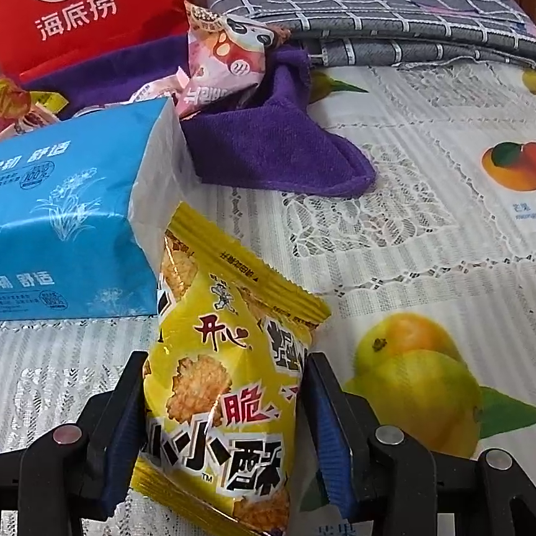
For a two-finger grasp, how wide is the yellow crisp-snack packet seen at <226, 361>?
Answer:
1.6 in
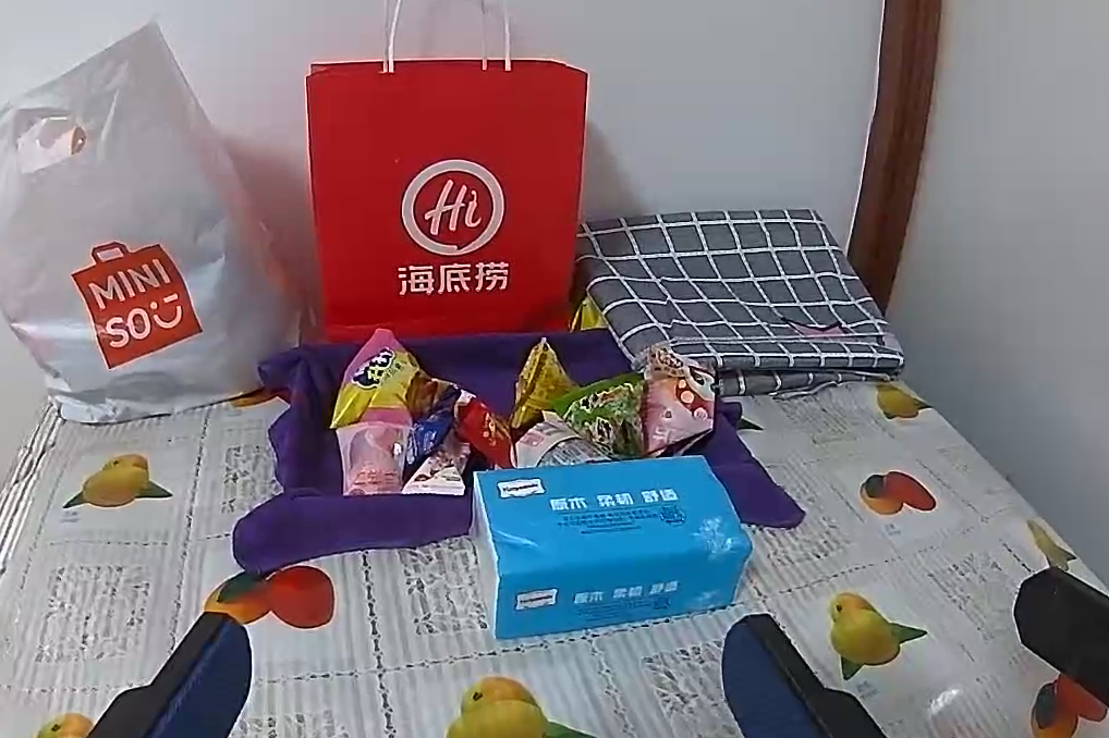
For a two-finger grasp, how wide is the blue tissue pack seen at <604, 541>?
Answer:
3.9 in
